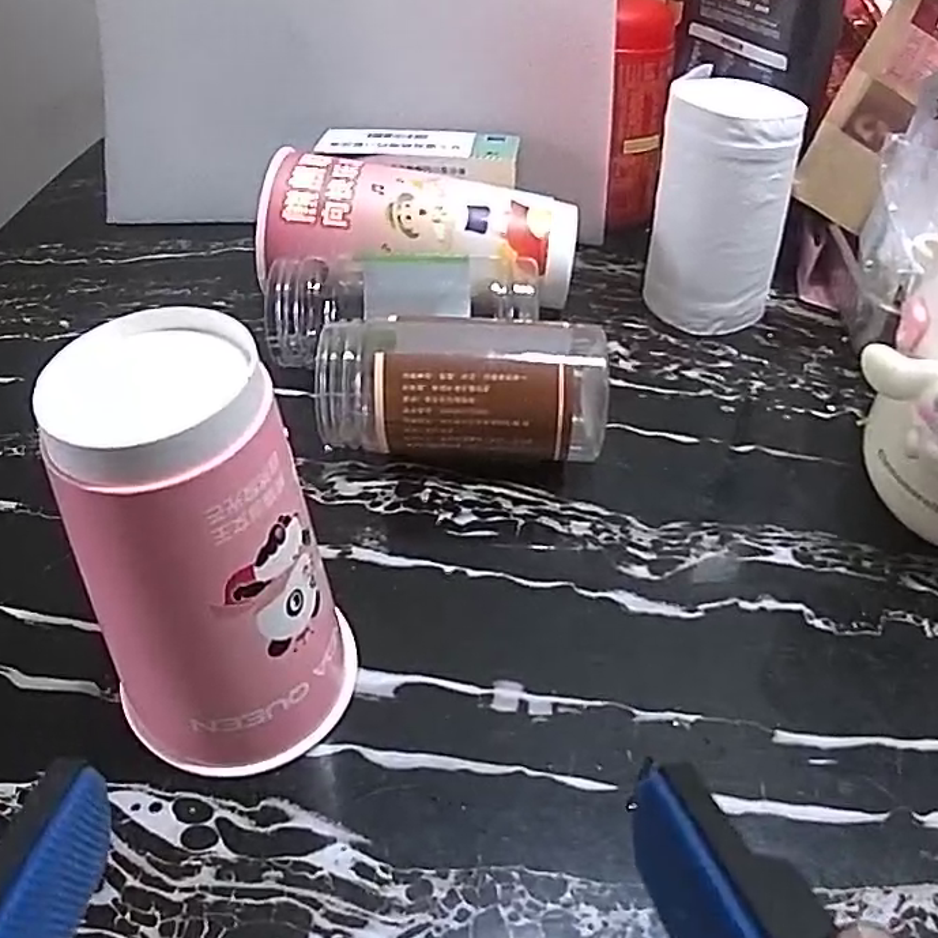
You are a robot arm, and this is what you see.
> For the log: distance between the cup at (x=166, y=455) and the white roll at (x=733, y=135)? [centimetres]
32.8 cm
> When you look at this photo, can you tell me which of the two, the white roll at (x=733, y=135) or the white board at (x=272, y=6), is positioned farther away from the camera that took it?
The white board
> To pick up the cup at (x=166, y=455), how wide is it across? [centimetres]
6.6 cm
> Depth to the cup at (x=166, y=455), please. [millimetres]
192 mm
